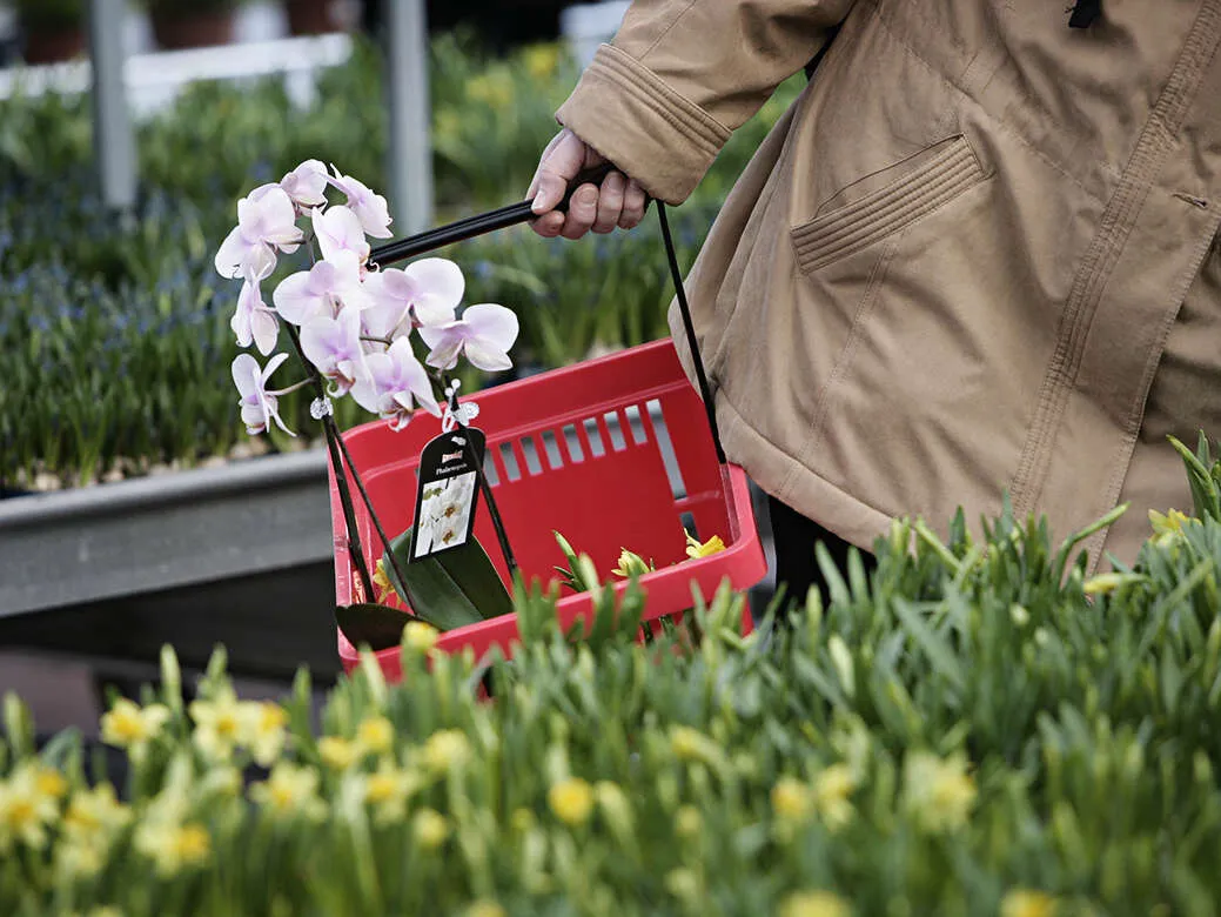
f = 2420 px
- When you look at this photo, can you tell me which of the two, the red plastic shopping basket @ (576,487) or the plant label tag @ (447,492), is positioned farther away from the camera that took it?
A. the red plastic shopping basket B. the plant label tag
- A.
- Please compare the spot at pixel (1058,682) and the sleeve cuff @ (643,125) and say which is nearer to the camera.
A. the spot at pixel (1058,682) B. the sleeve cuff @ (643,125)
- A.
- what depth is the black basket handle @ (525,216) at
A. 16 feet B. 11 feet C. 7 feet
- C.
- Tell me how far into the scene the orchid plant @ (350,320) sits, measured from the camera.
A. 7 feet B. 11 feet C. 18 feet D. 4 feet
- A.
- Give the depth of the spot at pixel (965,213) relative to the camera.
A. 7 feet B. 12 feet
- A.
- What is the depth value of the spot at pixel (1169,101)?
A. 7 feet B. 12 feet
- A.
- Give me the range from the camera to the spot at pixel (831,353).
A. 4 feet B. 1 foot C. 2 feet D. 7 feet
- D.
